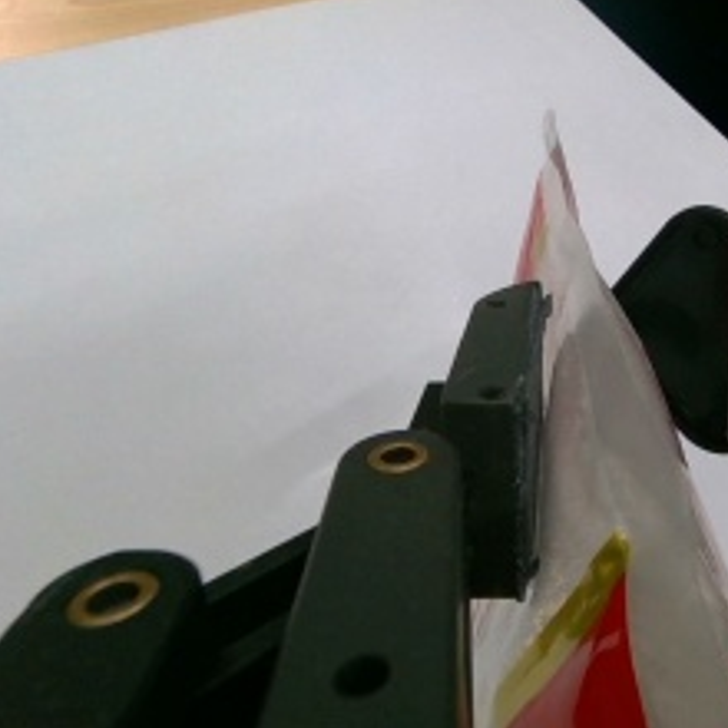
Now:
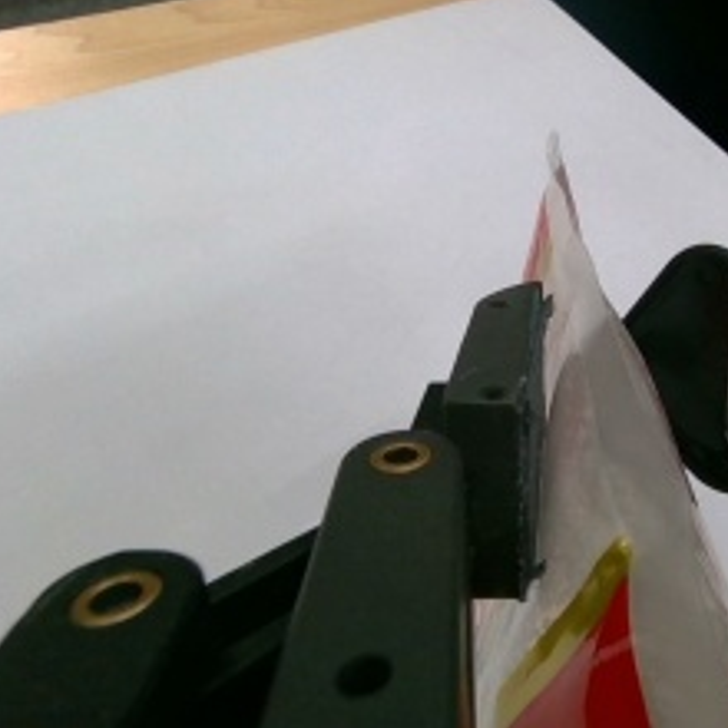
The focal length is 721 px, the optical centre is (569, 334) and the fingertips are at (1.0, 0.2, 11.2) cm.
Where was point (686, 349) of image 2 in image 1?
[685, 320]
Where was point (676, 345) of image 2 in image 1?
[674, 314]
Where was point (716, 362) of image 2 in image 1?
[715, 335]
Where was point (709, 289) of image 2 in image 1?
[706, 252]
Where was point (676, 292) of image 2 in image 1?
[672, 254]
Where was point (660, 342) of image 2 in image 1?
[655, 308]
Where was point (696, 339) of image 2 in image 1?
[694, 307]
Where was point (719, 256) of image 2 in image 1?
[716, 217]
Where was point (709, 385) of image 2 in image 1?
[708, 355]
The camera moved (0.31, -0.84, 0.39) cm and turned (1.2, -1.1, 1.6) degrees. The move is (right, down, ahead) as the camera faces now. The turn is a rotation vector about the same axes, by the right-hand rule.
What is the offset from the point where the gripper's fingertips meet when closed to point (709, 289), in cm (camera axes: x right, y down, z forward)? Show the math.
Same point in image 1: (706, 252)
Lens distortion: small
With the camera's turn undone = (706, 252) rotated by (-1.2, 1.1, -1.6) degrees = (718, 263)
Shift in y = 263 - 289 = -26 px
Pixels from centre = 263 - 334 = -71 px
Depth = (focal length · move down - pixels from centre · move ahead) / shift = (721 · (-0.84) - (-71) · 0.39) / (-26) = (-605.64 - (-27.69)) / (-26) = -577.95 / (-26) = 22.2 cm
Right of the camera = (x - centre x) · depth / focal length = (709 - 569) · 22.2 / 721 = 4.3 cm
Down from the camera = (y - centre y) · depth / focal length = (289 - 334) · 22.2 / 721 = -1.4 cm
Offset = (right, down, depth) - fingertips = (4.3, -1.4, 22.2) - (1.0, 0.2, 11.2) = (3.3, -1.6, 11.0) cm
Is that point where the fingertips would close? no
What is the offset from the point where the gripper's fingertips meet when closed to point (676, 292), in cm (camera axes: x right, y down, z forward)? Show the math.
Same point in image 1: (672, 254)
Lens distortion: small
With the camera's turn undone = (672, 254) rotated by (-1.2, 1.1, -1.6) degrees = (684, 266)
Shift in y = 266 - 292 = -26 px
Pixels from centre = 266 - 334 = -68 px
Depth = (focal length · move down - pixels from centre · move ahead) / shift = (721 · (-0.84) - (-68) · 0.39) / (-26) = (-605.64 - (-26.52)) / (-26) = -579.12 / (-26) = 22.3 cm
Right of the camera = (x - centre x) · depth / focal length = (676 - 569) · 22.3 / 721 = 3.3 cm
Down from the camera = (y - centre y) · depth / focal length = (292 - 334) · 22.3 / 721 = -1.3 cm
Offset = (right, down, depth) - fingertips = (3.3, -1.3, 22.3) - (1.0, 0.2, 11.2) = (2.3, -1.5, 11.1) cm
Is that point where the fingertips would close? no
